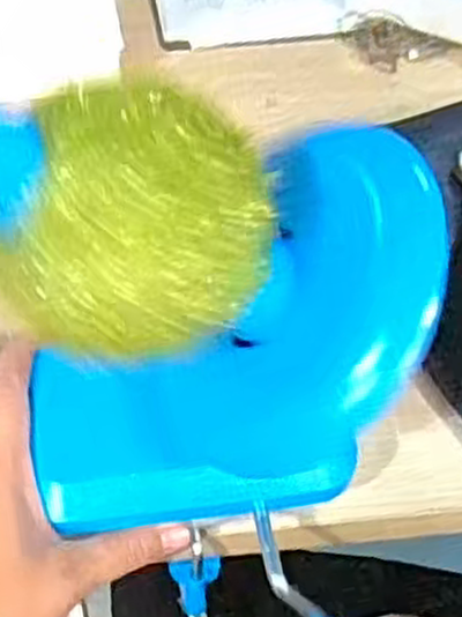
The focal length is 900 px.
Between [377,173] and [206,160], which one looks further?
[377,173]

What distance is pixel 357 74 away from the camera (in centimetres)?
66.9

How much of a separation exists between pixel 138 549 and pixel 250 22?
463mm

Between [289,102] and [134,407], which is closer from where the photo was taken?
[134,407]

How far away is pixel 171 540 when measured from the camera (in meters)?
0.394

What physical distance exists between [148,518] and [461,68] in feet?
1.468

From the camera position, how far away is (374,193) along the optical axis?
0.347m

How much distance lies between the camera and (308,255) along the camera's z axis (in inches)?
13.73

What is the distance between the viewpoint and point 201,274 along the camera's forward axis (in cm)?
30.1

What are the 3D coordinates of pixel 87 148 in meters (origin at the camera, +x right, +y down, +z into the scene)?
(-0.044, -0.048, 0.278)

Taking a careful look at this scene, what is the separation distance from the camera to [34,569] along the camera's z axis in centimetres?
35.3

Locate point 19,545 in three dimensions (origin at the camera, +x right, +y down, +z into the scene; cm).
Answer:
(-8.6, 9.6, 35.3)

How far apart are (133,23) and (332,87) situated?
6.36 inches

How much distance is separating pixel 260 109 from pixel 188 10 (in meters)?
0.137

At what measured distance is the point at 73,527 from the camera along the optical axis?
0.382m

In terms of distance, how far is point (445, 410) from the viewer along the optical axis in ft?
1.589

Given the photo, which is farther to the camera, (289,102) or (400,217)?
(289,102)

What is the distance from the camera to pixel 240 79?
2.166 ft

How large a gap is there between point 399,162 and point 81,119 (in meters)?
0.131

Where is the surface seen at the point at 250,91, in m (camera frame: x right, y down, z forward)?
(0.012, -0.147, 0.651)

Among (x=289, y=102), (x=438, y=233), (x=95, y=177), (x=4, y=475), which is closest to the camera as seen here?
(x=95, y=177)

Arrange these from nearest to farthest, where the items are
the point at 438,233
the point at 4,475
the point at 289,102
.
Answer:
the point at 438,233, the point at 4,475, the point at 289,102

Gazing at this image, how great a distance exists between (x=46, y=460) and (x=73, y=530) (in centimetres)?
3.3
